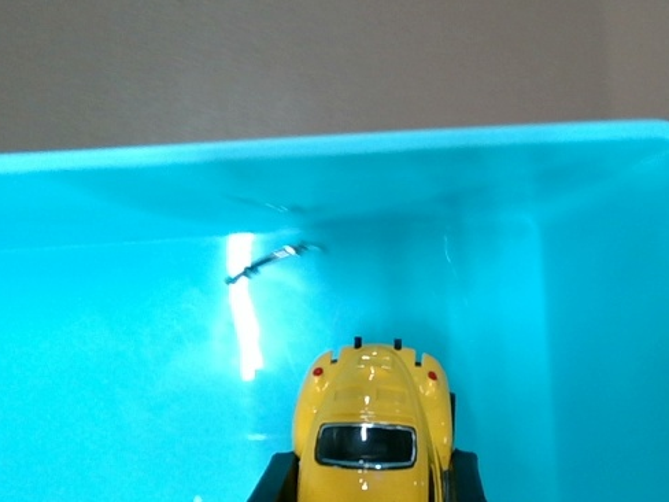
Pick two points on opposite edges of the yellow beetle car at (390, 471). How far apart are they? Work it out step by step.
Actual span ≈ 4.0 cm
Opposite edges: (299, 471), (447, 471)
Span in the image = 447 - 299 = 148 px
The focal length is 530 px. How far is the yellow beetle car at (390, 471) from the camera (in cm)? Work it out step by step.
Depth = focal length * actual span / span in the image = 530 * 4.0 / 148 = 14.3 cm
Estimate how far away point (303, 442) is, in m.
0.148
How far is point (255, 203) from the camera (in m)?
0.163
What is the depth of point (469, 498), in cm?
13.1
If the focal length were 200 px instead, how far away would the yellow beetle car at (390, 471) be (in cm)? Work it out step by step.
Depth = focal length * actual span / span in the image = 200 * 4.0 / 148 = 5.4 cm
